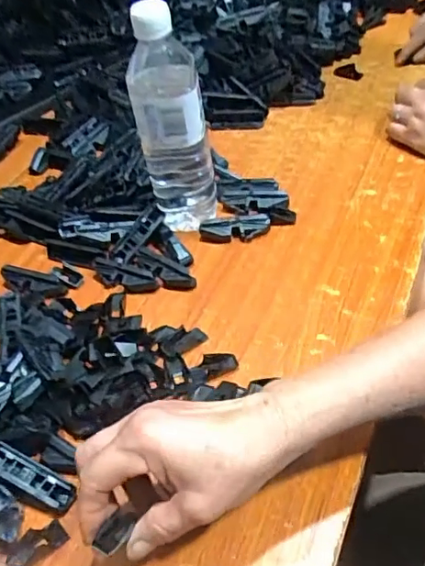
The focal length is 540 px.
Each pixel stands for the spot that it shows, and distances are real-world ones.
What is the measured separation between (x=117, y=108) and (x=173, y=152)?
260 mm

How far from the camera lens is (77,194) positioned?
64.0cm

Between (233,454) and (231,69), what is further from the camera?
(231,69)

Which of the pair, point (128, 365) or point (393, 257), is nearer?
point (128, 365)

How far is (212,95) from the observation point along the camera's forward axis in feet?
2.44

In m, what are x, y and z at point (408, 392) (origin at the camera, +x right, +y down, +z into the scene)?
(0.120, 0.067, 0.316)

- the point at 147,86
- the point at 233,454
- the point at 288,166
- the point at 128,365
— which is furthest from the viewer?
the point at 288,166

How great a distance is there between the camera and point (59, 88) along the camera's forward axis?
2.785ft

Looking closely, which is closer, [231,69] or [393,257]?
[393,257]

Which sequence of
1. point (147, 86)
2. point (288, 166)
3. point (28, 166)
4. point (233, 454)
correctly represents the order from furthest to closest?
point (28, 166)
point (288, 166)
point (147, 86)
point (233, 454)

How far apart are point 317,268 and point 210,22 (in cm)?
49.5

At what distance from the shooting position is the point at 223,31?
803 millimetres

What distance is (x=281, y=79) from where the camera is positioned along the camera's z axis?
749mm

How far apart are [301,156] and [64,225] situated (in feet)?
0.97

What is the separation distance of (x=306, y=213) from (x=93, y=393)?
30.4 cm

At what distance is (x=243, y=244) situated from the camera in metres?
0.57

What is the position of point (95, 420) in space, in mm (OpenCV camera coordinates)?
(-92, 111, 426)

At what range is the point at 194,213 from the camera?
602mm

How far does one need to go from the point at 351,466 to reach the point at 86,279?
0.33 m

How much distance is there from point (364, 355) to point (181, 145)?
0.957 ft

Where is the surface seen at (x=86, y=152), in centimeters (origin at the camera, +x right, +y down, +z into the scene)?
(-16.0, -16.4, 72.7)

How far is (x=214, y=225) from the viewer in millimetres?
573

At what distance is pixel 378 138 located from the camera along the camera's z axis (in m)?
0.68
